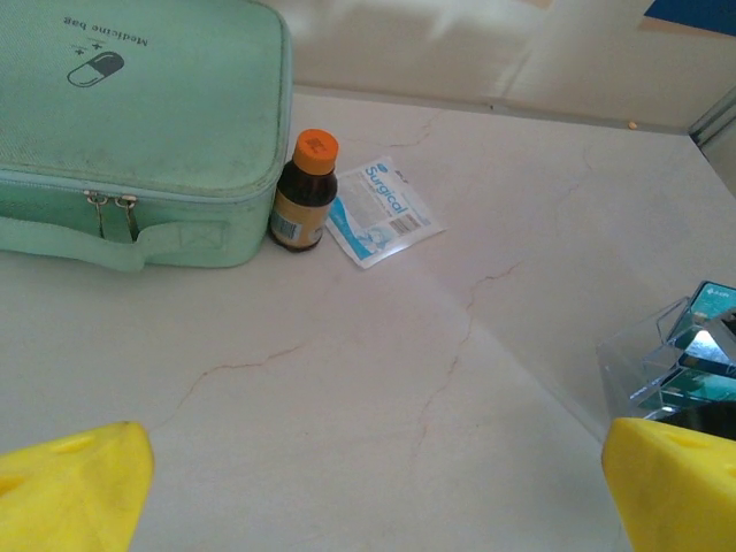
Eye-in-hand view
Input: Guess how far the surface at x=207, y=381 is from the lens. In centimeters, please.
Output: 29.9 cm
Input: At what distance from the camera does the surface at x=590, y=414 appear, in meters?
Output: 0.372 m
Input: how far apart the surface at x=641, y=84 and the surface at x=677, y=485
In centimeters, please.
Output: 70.1 cm
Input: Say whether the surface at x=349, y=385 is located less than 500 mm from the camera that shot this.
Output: yes
